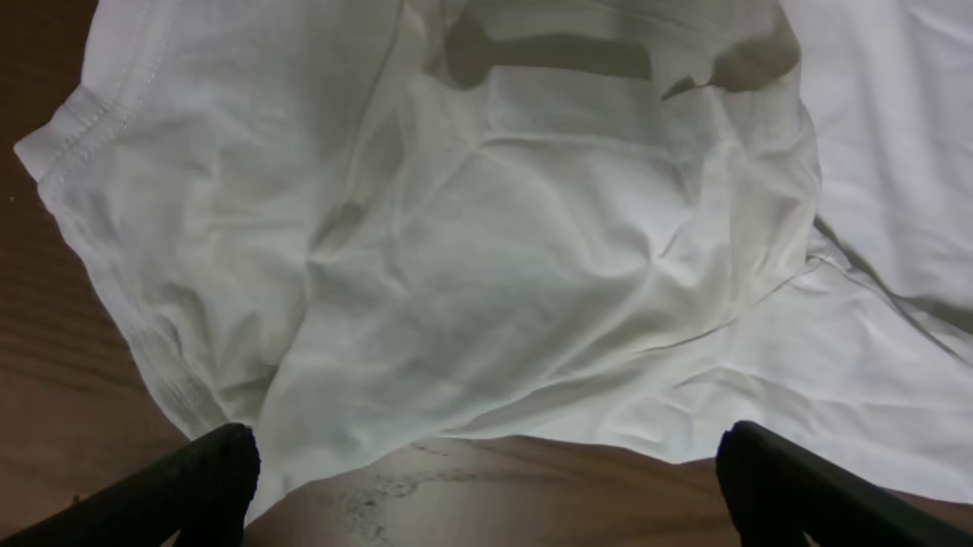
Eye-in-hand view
Where's the white cloth at (434, 215) relative to the claw, left or right?
=> Left.
Distance of the white cloth at (434, 215) from the lens in cm?
=> 17.2 cm.
